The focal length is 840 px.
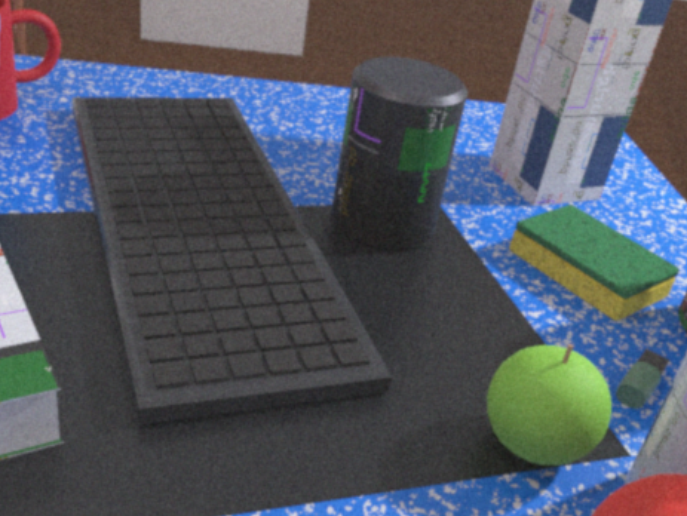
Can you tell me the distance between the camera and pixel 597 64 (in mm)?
600

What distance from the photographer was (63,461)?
0.374 metres

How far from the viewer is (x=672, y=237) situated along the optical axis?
644 millimetres

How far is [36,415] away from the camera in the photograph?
369mm

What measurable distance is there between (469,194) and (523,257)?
0.093 meters

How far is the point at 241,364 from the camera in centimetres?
42.2

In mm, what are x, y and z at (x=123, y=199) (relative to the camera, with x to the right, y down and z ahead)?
(-140, -37, 540)

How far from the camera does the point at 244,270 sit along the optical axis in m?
0.492

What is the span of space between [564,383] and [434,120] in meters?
0.197

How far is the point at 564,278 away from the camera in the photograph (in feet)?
1.825

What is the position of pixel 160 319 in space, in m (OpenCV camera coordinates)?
(-0.096, 0.033, 0.442)

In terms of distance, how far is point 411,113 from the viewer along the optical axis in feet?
1.674

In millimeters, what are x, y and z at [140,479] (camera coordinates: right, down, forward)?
(-91, 99, 371)

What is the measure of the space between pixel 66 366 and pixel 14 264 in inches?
3.89

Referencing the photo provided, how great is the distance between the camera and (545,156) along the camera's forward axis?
63.5 centimetres
